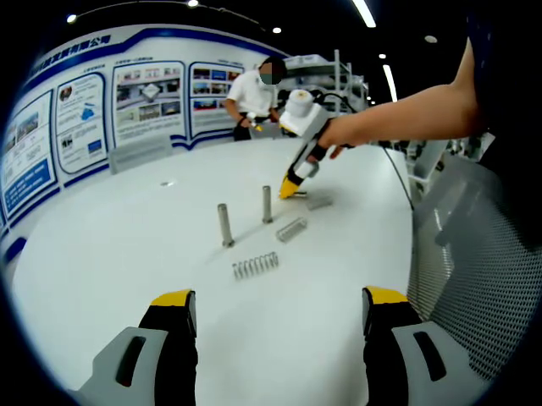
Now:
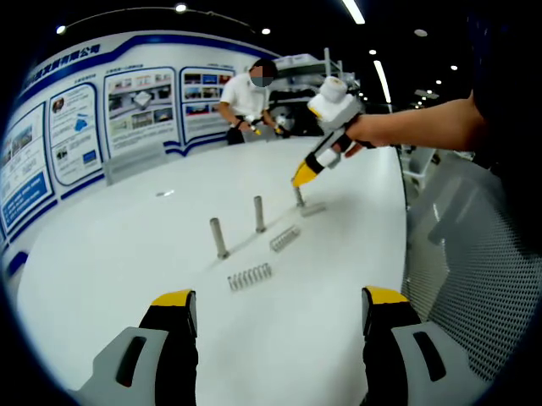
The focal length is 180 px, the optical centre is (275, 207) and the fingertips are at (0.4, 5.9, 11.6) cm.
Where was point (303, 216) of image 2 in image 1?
[310, 209]
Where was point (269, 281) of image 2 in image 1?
[274, 271]
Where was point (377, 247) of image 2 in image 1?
[382, 243]
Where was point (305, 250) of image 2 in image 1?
[311, 243]
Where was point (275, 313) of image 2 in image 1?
[280, 304]
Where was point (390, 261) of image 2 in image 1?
[396, 257]
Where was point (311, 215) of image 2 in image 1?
[317, 208]
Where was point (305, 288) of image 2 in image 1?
[311, 280]
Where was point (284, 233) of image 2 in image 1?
[291, 225]
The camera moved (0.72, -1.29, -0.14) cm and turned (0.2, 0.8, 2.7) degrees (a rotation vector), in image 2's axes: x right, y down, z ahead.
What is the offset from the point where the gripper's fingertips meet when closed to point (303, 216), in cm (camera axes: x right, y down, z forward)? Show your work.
In image 1: (310, 209)
Lens distortion: small
Corrected for the turn = (310, 209) rotated by (-0.2, -0.8, -2.7) degrees = (307, 208)
Disparity in y = 208 − 216 = -8 px, too small to triangulate
Depth ≈ 32.1 cm
Right of the camera = (x − centre x) × depth / focal length = (303 − 275) × 32.1 / 180 = 5.0 cm
Down from the camera = (y − centre y) × depth / focal length = (216 − 207) × 32.1 / 180 = 1.6 cm
Offset = (right, down, depth) − fingertips = (5.0, 1.6, 32.1) − (0.4, 5.9, 11.6) = (4.6, -4.3, 20.5) cm
Would the fingertips close on that exact spot? no
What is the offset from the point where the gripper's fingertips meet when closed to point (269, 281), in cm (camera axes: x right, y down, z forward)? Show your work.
In image 1: (274, 271)
Lens distortion: too large to triangulate
Depth ≈ 19.5 cm
Right of the camera ≈ -0.7 cm
Down from the camera ≈ 8.5 cm
Offset = (right, down, depth) − fingertips = (-0.7, 8.5, 19.5) − (0.4, 5.9, 11.6) = (-1.1, 2.6, 7.9) cm
Would the fingertips close on that exact spot? no
